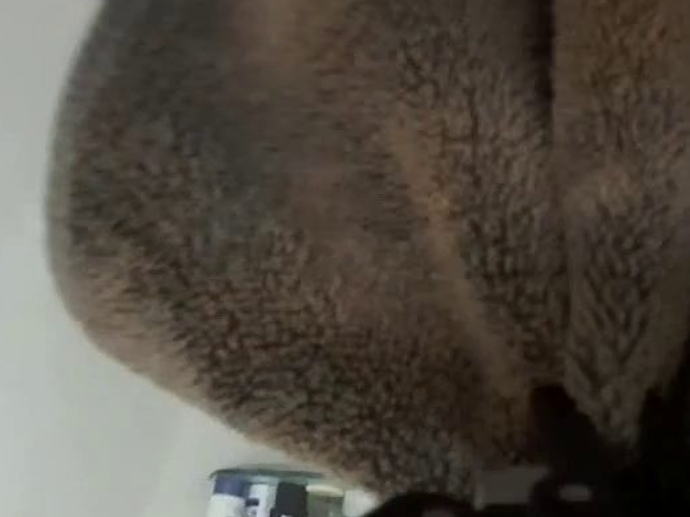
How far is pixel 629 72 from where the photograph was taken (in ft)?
0.77

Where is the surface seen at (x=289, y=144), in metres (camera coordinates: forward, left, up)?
(0.273, 0.015, 0.031)

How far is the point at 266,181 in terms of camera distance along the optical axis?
27.0 centimetres

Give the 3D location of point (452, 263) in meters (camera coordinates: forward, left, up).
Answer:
(0.244, -0.027, -0.001)

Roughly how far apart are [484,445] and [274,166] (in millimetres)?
97

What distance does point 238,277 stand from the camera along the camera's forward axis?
0.26 metres

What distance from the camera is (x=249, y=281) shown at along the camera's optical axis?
0.843 feet

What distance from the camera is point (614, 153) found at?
0.23 meters

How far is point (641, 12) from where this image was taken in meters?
0.24

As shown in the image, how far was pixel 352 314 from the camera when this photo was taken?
0.25 m

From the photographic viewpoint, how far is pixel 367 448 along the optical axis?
23.3 centimetres

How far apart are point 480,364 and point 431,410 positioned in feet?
0.05

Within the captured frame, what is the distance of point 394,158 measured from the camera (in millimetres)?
261

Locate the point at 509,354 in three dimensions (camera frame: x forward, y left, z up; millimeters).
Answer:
(231, -40, -23)
